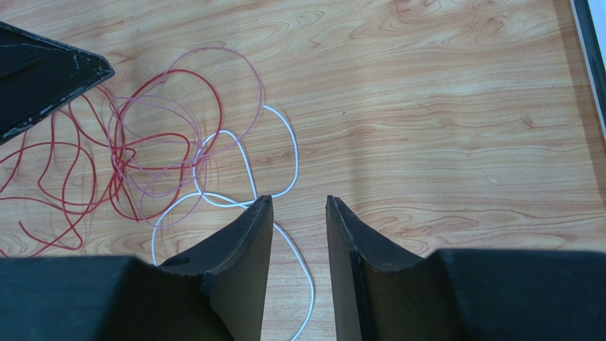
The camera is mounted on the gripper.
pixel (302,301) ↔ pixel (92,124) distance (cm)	28.0
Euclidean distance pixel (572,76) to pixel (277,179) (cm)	22.1
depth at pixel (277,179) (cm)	25.7
